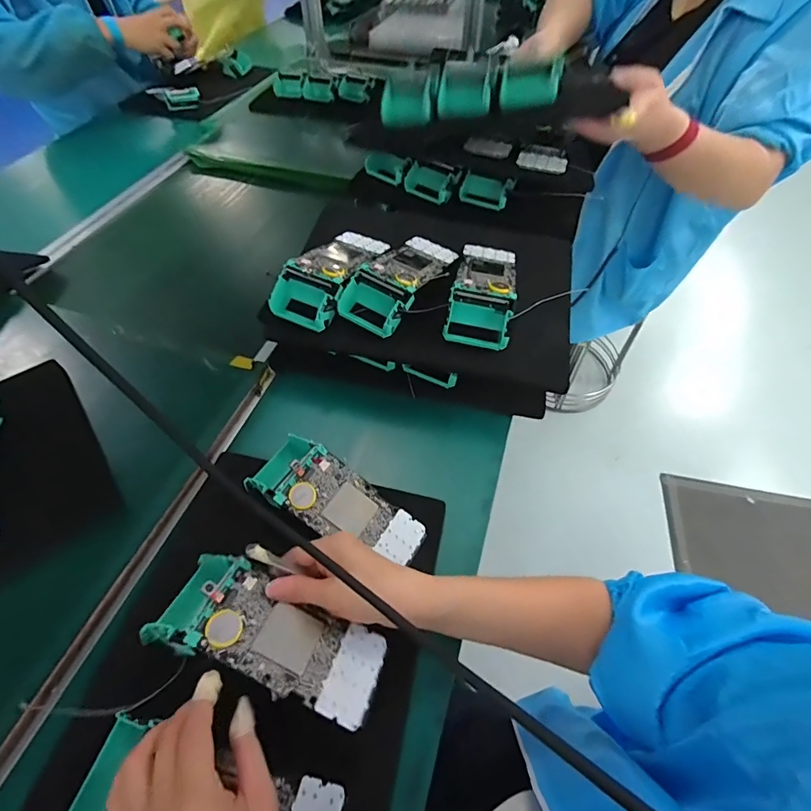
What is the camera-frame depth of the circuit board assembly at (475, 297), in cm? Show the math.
Edge pixels: (492, 248), (473, 346)
Physical span parallel to the image plane ≈ 11.8 cm
Apparent span = sqrt((492 - 473)^2 + (346 - 248)^2) = 100 px
Focal length ≈ 440 px
Depth = focal length * physical span / apparent span = 440 * 11.8 / 100 = 51.9 cm
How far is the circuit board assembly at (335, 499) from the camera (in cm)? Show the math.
Edge pixels: (271, 457), (415, 555)
Physical span parallel to the image plane ≈ 17.2 cm
Apparent span = sqrt((415 - 271)^2 + (555 - 457)^2) = 174 px
Depth = focal length * physical span / apparent span = 440 * 17.2 / 174 = 43.5 cm
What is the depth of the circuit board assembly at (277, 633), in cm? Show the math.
Edge pixels: (144, 625), (365, 717)
Physical span parallel to the image plane ≈ 18.1 cm
Apparent span = sqrt((365 - 144)^2 + (717 - 625)^2) = 239 px
Depth = focal length * physical span / apparent span = 440 * 18.1 / 239 = 33.3 cm
